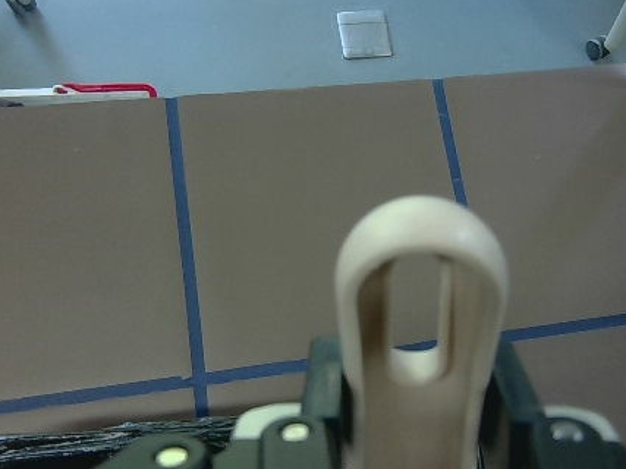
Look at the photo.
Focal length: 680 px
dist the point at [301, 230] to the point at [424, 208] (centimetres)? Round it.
44 cm
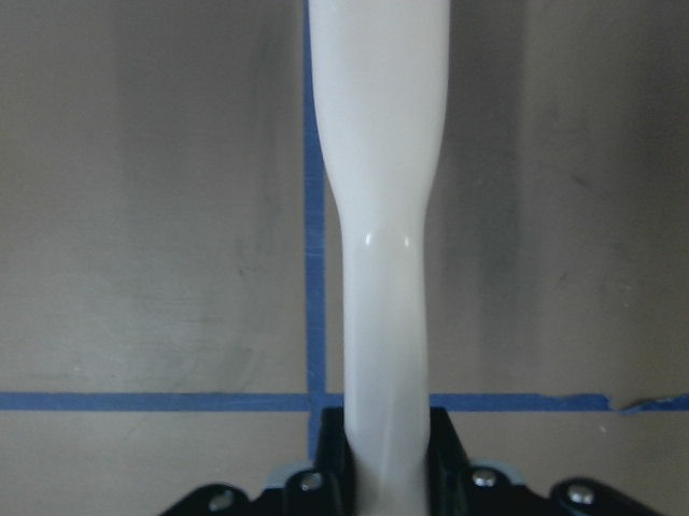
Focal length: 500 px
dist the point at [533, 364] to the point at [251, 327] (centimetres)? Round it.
15 cm
